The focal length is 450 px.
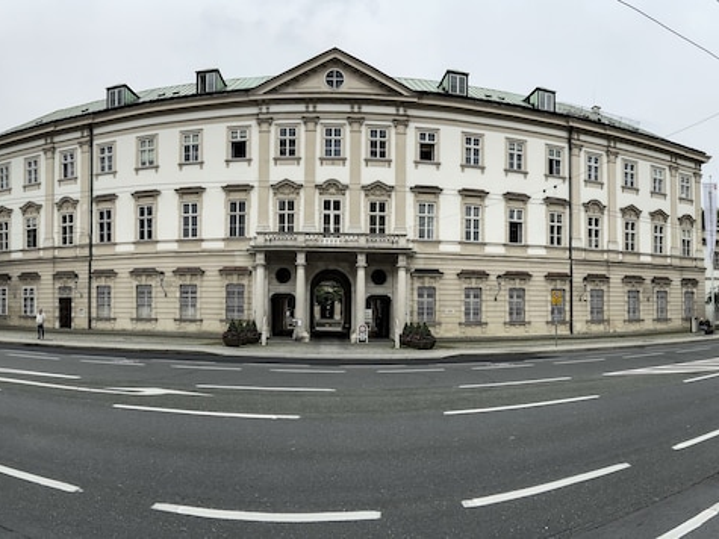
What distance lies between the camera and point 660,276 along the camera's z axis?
34.7 meters

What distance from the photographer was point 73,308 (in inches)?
1122

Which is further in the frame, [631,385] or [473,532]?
[631,385]

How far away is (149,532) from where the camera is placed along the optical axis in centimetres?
370

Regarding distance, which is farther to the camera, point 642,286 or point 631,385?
point 642,286

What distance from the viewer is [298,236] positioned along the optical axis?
81.2 feet

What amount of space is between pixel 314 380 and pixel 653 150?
113ft

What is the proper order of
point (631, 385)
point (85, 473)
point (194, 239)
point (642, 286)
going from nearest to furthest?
point (85, 473)
point (631, 385)
point (194, 239)
point (642, 286)

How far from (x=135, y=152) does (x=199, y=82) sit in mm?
6411

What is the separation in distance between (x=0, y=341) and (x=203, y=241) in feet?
39.7

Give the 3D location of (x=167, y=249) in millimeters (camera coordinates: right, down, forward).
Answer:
(-12068, -1284, 27049)

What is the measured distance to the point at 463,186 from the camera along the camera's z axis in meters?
28.3

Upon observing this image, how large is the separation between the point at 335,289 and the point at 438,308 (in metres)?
38.6

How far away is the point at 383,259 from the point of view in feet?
85.8

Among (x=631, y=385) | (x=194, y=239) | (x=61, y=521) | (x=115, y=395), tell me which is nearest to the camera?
(x=61, y=521)

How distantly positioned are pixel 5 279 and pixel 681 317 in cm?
5075

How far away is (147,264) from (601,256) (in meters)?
30.2

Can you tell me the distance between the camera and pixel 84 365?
1453cm

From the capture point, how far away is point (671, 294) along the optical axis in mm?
35469

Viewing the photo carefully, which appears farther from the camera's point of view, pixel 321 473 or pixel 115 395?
pixel 115 395

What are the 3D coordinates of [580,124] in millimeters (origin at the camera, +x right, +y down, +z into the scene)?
(14692, -9716, 31349)

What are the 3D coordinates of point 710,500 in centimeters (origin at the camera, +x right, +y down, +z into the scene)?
(356, 236, 488)

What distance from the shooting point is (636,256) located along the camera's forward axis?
33672 millimetres
